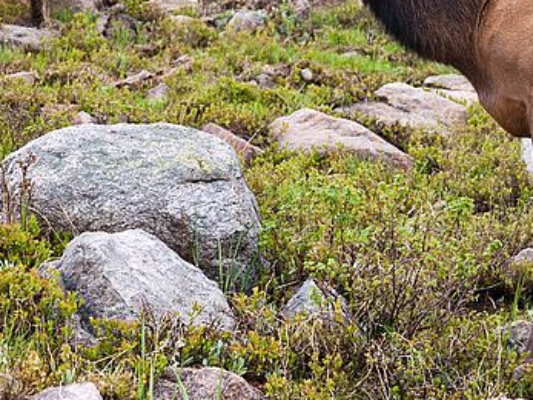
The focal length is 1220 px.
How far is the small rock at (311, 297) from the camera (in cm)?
600.0
